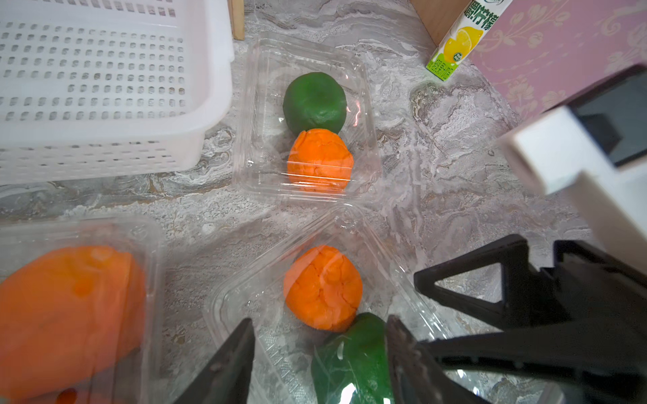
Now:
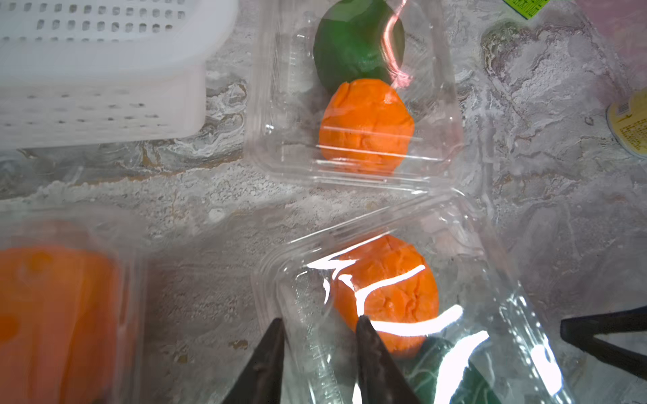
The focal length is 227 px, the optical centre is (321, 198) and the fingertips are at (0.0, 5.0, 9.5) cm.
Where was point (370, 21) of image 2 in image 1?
[322, 90]
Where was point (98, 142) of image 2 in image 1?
[115, 175]
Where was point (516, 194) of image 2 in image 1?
[438, 207]
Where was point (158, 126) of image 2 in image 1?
[167, 162]
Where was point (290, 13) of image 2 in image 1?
[265, 78]
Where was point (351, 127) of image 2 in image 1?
[307, 161]
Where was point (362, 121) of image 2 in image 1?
[314, 157]
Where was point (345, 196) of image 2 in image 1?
[309, 212]
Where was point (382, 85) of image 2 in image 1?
[328, 133]
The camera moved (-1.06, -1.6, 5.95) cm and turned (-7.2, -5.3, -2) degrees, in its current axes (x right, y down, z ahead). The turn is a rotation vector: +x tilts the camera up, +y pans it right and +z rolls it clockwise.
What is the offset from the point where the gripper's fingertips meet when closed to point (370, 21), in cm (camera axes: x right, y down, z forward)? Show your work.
Match in image 1: (322, 90)
Lens distortion: small
With the camera's turn undone = (322, 90) rotated by (7.2, 5.3, 2) degrees = (349, 52)
Disparity in y = 52 - 21 = 31 px
Pixels from centre = 52 - 198 = -146 px
Depth = (focal length · move down - pixels from centre · move ahead) / disparity = (227 · (-1.6) - (-146) · 5.95) / 31 = (-363.2 - (-868.7)) / 31 = 505.5 / 31 = 16.3 cm
Right of the camera ≈ 3.6 cm
Down from the camera ≈ -11.9 cm
From the fingertips = (right, down, depth) - fingertips = (3.6, -11.9, 16.3) - (0.0, 5.0, 9.5) = (3.6, -16.9, 6.8) cm
If I closed now, would that point be between the fingertips? no
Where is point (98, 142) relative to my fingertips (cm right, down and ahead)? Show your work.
Match in image 1: (115, 175)
Lens distortion: small
With the camera's turn undone = (115, 175) rotated by (7.2, 5.3, 2) degrees = (148, 142)
Disparity in x = 148 - 98 = 50 px
Pixels from centre = 148 - 321 = -173 px
Depth = (focal length · move right - pixels from centre · move ahead) / disparity = (227 · (-1.06) - (-173) · 5.95) / 50 = (-240.62 - (-1029.35)) / 50 = 788.73 / 50 = 15.8 cm
Right of the camera ≈ -15.6 cm
Down from the camera ≈ -3.7 cm
From the fingertips = (right, down, depth) - fingertips = (-15.6, -3.7, 15.8) - (0.0, 5.0, 9.5) = (-15.6, -8.7, 6.3) cm
If I closed now, would that point be between the fingertips? no
